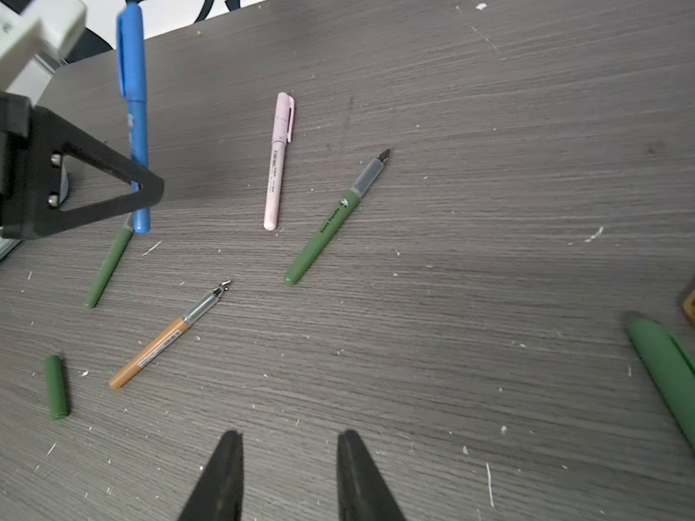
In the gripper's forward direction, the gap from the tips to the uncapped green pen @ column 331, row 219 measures 19 cm.
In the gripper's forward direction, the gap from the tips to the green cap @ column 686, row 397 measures 5 cm.
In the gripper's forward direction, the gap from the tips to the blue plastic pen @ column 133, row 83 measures 19 cm.
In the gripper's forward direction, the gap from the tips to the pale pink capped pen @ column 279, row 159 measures 26 cm.
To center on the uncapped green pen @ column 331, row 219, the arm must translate right.
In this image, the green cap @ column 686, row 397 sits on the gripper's right.
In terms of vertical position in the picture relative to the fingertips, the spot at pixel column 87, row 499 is further down.
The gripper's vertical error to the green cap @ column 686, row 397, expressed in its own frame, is 4 cm down.
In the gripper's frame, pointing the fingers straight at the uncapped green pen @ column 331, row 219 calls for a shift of 2 cm to the right and 3 cm down.
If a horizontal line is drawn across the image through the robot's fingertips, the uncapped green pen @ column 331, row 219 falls above it.
